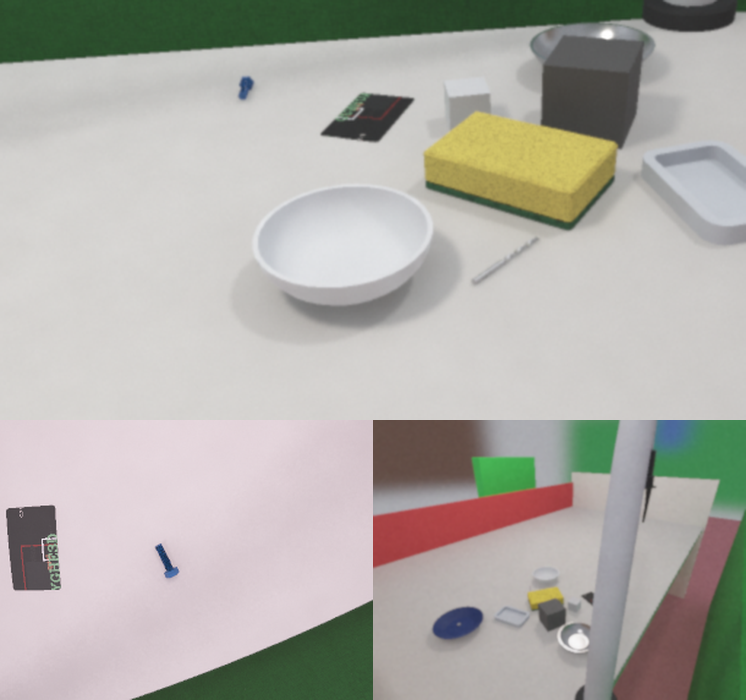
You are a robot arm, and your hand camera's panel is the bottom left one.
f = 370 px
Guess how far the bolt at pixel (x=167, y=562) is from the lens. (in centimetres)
35.5 cm.
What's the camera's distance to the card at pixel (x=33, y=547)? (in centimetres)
35.4 cm.
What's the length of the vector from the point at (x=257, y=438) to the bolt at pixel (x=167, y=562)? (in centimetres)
15.0 cm.
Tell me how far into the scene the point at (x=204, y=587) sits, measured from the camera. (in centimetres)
37.1 cm.
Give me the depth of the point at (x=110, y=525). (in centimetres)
35.5 cm.
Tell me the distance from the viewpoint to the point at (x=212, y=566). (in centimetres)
36.8 cm.
